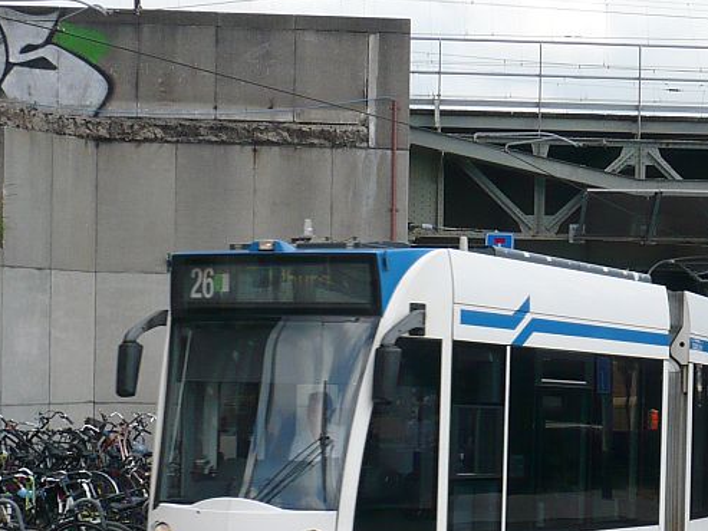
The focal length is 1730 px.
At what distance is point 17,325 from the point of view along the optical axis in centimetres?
2114

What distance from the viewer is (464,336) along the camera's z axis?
39.3 feet

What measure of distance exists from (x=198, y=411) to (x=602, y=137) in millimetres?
15486

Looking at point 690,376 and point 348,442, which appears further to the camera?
point 690,376

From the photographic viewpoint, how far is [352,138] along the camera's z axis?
23481 mm

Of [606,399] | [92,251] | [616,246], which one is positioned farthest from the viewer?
[616,246]

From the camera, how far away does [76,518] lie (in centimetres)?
1449

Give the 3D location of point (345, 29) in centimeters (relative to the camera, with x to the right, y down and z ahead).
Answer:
(-10, -324, 2418)

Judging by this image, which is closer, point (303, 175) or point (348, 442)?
point (348, 442)

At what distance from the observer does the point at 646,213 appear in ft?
84.9

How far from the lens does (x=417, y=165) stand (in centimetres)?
2531

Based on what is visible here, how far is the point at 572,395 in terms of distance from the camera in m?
13.1

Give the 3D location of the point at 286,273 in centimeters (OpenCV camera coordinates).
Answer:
(-45, 6, 1182)

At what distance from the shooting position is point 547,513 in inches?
498

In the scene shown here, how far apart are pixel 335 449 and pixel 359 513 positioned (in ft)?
1.43

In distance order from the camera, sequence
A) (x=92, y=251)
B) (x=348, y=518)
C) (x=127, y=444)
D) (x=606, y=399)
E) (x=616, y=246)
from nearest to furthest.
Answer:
(x=348, y=518) → (x=606, y=399) → (x=127, y=444) → (x=92, y=251) → (x=616, y=246)

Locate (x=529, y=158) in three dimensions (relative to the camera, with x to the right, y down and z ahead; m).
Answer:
(2.53, -1.55, 25.10)

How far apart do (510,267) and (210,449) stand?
8.49 feet

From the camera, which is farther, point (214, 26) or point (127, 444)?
point (214, 26)

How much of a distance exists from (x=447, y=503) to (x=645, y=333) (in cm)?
348

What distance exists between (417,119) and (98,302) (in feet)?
20.1

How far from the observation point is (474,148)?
978 inches

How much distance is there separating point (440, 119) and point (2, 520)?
1339 cm
